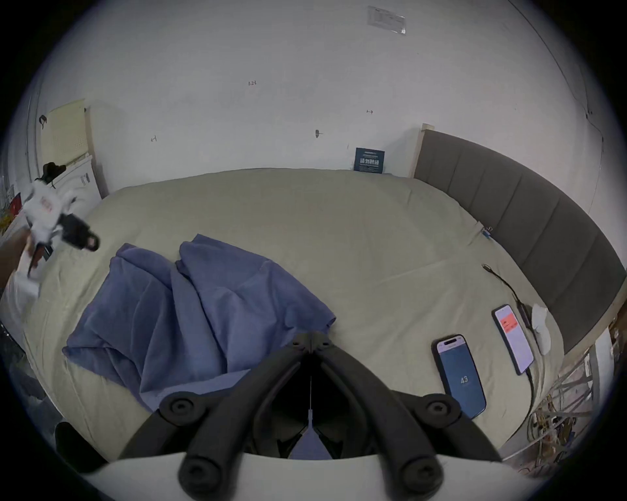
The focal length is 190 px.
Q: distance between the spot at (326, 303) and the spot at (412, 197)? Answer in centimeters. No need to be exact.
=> about 58 centimeters
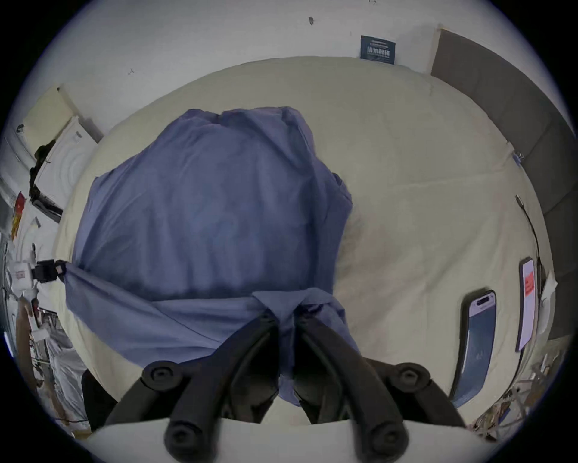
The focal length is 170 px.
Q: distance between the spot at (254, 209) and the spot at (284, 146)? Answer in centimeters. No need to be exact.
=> about 8 centimeters
